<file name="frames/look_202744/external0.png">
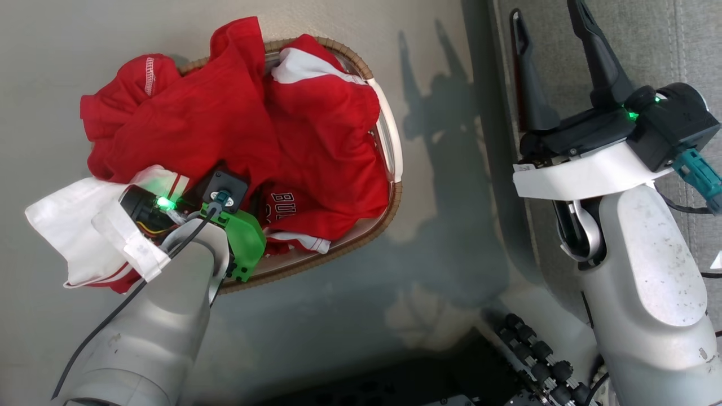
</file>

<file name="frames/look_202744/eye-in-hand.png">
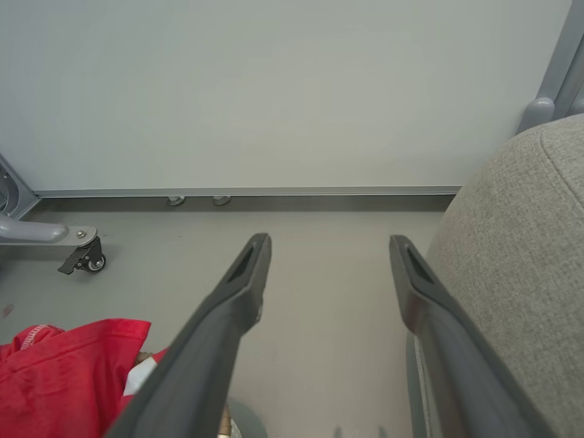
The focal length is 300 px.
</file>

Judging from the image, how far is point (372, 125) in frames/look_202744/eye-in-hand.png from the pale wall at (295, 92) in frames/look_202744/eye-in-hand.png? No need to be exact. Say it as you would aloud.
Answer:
one hundred twenty-seven millimetres
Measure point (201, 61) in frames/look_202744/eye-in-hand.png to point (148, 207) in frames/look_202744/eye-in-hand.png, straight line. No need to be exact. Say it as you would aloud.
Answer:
three hundred ninety-five millimetres
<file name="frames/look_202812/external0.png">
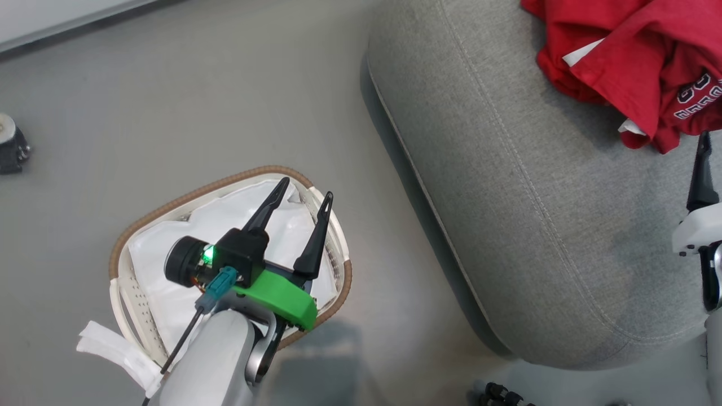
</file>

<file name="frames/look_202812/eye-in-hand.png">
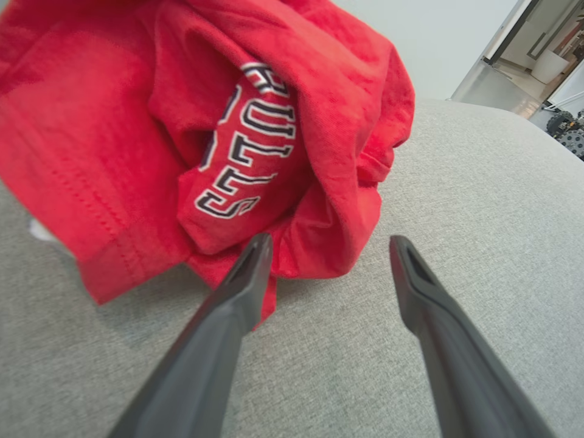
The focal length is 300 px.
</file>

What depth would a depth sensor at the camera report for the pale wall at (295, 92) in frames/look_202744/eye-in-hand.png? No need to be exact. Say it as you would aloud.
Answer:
four hundred thirty-two millimetres
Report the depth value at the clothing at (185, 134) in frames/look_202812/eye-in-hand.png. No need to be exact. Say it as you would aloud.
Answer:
one hundred fifteen millimetres
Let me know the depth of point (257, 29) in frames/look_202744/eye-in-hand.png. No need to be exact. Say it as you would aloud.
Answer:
three hundred eighty-two millimetres
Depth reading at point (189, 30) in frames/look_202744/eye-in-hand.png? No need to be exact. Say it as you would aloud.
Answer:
three hundred ninety-six millimetres
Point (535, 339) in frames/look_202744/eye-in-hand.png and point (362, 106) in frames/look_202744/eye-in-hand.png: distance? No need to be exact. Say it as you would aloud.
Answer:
three hundred eighty-three millimetres
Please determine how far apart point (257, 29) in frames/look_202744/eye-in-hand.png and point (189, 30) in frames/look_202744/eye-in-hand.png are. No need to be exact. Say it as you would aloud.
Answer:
ninety-one millimetres
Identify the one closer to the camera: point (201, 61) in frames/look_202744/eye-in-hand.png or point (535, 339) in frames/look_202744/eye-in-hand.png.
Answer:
point (535, 339) in frames/look_202744/eye-in-hand.png
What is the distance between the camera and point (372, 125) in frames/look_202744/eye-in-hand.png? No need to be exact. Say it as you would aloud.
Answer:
four hundred fifty millimetres
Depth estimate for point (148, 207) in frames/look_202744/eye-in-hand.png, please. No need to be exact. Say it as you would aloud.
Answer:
seven hundred three millimetres
